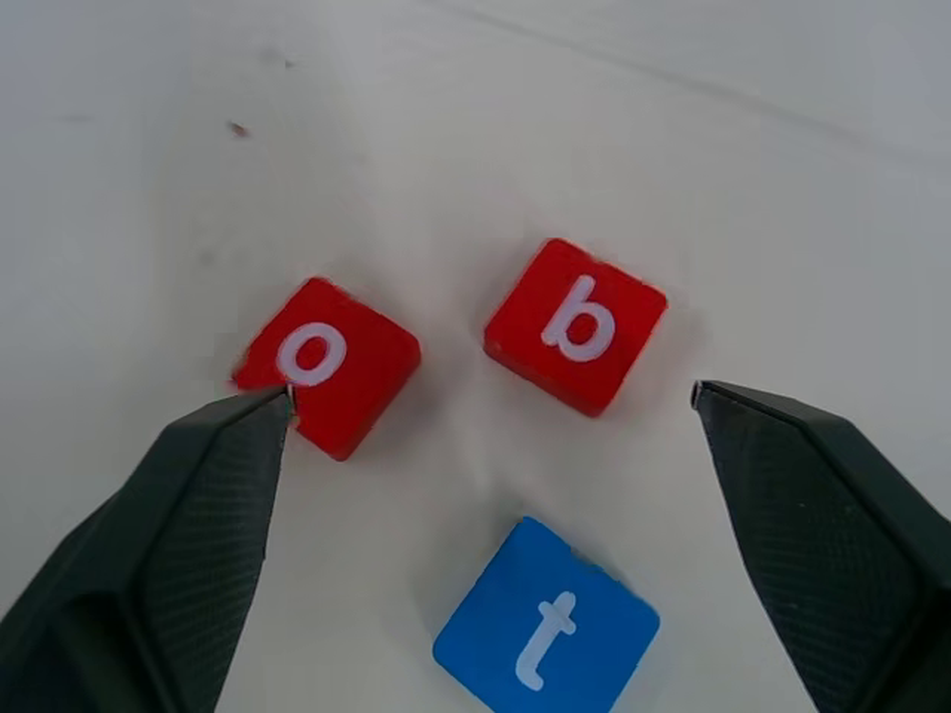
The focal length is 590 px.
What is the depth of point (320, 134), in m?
0.179
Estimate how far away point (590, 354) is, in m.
0.133
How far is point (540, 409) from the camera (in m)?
0.144
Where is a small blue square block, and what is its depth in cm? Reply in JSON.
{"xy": [550, 635], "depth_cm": 11.4}
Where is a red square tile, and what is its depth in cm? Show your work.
Position in the image: (572, 327)
Endpoints: (515, 288), (633, 359)
Size in the image = sqrt((633 - 515)**2 + (359 - 288)**2) = 138 px
True size ~ 3.2 cm
Depth = focal length * true size / size in the image = 590 * 3.2 / 138 = 13.7 cm
